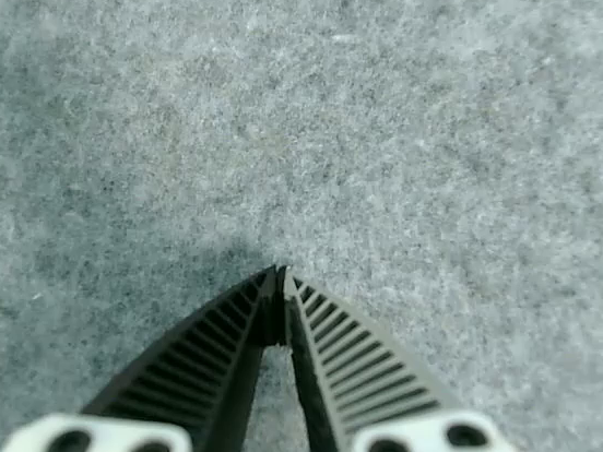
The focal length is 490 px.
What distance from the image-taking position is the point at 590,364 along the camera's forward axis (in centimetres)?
12.4

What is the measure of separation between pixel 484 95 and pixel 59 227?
12.9cm

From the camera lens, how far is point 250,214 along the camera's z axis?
5.55 inches

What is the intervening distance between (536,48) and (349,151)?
56 millimetres

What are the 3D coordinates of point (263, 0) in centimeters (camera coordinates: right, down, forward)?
(-1.1, -6.6, 14.3)

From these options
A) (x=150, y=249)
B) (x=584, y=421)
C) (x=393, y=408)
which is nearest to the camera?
(x=393, y=408)

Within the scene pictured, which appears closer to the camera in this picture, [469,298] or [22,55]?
[469,298]

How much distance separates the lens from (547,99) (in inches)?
5.07

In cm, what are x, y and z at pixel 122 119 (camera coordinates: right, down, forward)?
(-5.4, -3.2, 14.9)

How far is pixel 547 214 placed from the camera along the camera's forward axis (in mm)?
128

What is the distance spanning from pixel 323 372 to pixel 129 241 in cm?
8.1

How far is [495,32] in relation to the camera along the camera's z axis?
13.2cm

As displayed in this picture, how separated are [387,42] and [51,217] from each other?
11.2 centimetres

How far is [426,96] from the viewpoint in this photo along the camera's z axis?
0.134 m

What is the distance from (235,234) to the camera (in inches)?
5.57

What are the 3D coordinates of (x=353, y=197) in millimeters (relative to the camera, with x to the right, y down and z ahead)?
(14, -8, 136)

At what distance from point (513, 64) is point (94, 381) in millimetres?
148

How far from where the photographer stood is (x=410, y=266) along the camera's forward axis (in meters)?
0.133

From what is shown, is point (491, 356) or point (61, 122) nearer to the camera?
point (491, 356)

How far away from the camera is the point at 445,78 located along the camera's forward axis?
134 mm

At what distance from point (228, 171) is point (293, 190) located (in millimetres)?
20

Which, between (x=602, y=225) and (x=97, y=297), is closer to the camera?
(x=602, y=225)

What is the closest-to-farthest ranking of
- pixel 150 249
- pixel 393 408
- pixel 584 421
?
1. pixel 393 408
2. pixel 584 421
3. pixel 150 249
